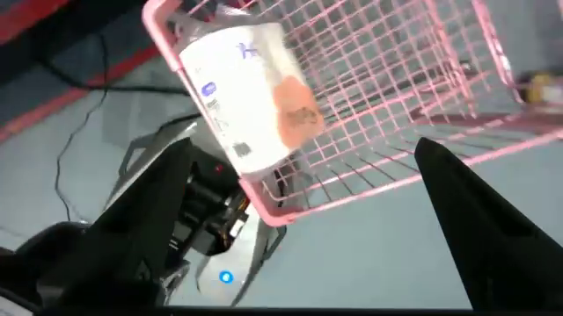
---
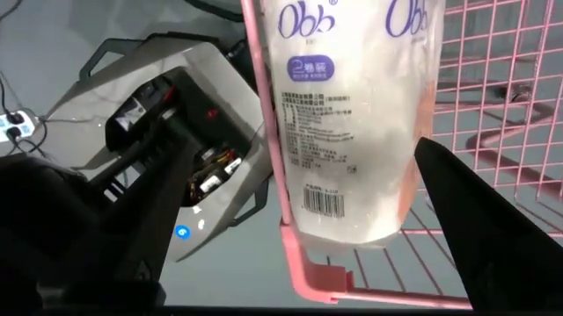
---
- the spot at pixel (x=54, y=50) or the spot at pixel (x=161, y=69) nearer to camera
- The spot at pixel (x=161, y=69).
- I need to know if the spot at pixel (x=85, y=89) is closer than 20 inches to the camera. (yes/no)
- No.
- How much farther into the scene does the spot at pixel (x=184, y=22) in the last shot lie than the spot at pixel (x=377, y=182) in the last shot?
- Roughly 25.5 inches.
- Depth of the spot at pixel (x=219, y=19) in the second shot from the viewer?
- Roughly 30.8 inches.
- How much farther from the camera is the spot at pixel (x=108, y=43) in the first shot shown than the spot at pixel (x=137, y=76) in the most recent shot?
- 12.7 inches.
